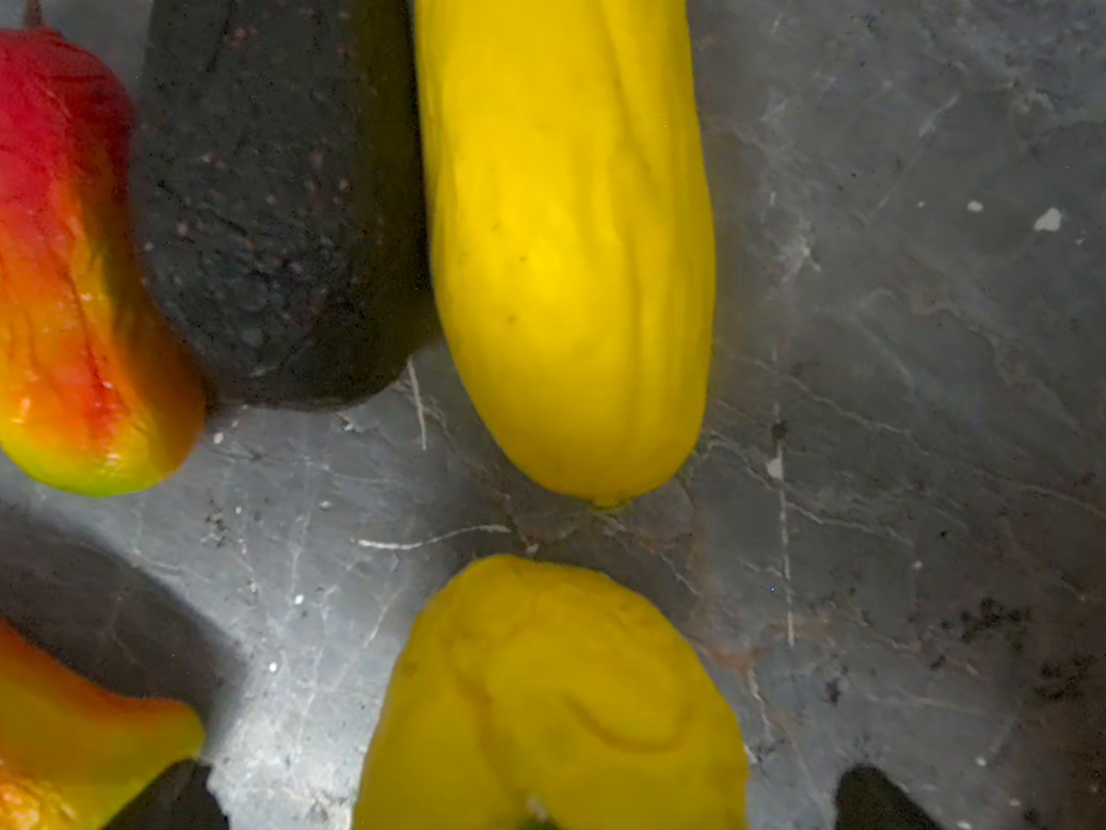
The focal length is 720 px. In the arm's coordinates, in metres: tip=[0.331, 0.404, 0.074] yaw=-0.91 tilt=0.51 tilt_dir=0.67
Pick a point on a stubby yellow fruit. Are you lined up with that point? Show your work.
Stubby yellow fruit: pixel (546, 721)
Where the gripper would land: (531, 793)
Gap right in the image ~ 0.002 m
Gap up in the image ~ 0.007 m
Image right, in the arm's axes = (cos(yaw), sin(yaw)) = (cos(-0.91), sin(-0.91)) = (0.614, -0.790)
Image up, in the arm's axes = (-sin(yaw), cos(yaw)) = (0.790, 0.614)
Move = gap right * image right + gap up * image up = 0.002 * (0.614, -0.790) + 0.007 * (0.790, 0.614) = (0.007, 0.003) m
New position = tip + move = (0.331, 0.404) + (0.007, 0.003) = (0.338, 0.407) m
Length of the move = sqrt(0.007**2 + 0.003**2) = 0.008 m
Lined up (within 0.02 m)? 0.008 < 0.02, so yes
